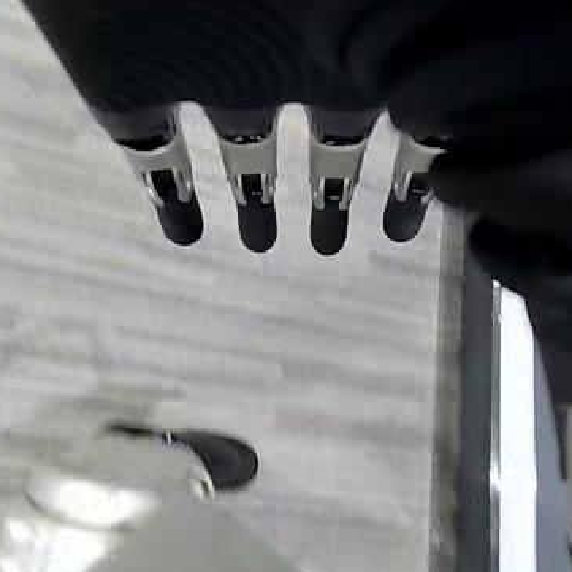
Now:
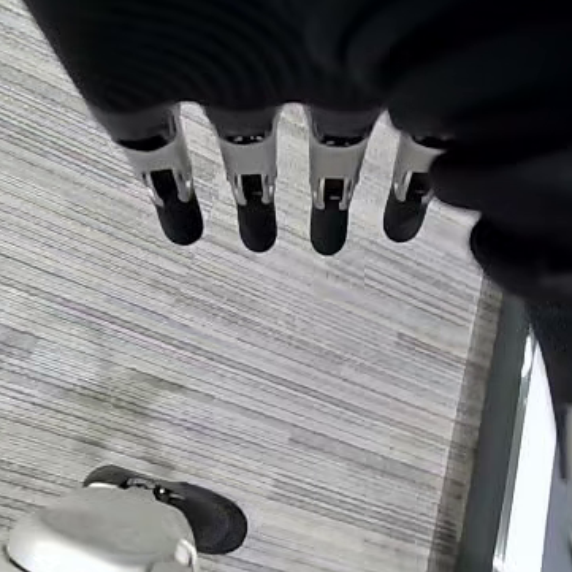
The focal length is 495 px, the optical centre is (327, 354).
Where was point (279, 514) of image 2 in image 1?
[286, 446]
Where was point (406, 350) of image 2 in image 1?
[383, 279]
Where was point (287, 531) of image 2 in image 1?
[296, 464]
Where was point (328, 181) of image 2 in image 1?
on the gripper
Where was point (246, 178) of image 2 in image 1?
on the gripper
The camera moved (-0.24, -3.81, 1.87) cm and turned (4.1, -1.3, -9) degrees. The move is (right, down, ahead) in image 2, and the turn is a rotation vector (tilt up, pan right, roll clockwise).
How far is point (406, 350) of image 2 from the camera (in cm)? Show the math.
Same point in image 1: (383, 279)
Lens distortion: small
With the camera's turn undone = (383, 279) rotated by (-4.1, 1.3, 9) degrees = (402, 325)
Disparity in y = 325 - 350 = -25 px
Pixels from centre = 325 - 354 = -29 px
Depth = (focal length · move down - pixels from centre · move ahead) / disparity = (495 · (-3.81) - (-29) · 1.87) / (-25) = (-1885.95 - (-54.23)) / (-25) = -1831.72 / (-25) = 73.3 cm
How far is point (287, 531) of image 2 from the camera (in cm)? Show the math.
Same point in image 1: (296, 464)
Lens distortion: small
With the camera's turn undone = (296, 464) rotated by (-4.1, 1.3, 9) degrees = (287, 496)
Disparity in y = 496 - 531 = -35 px
Pixels from centre = 496 - 354 = 142 px
Depth = (focal length · move down - pixels from centre · move ahead) / disparity = (495 · (-3.81) - 142 · 1.87) / (-35) = (-1885.95 - 265.54) / (-35) = -2151.49 / (-35) = 61.5 cm
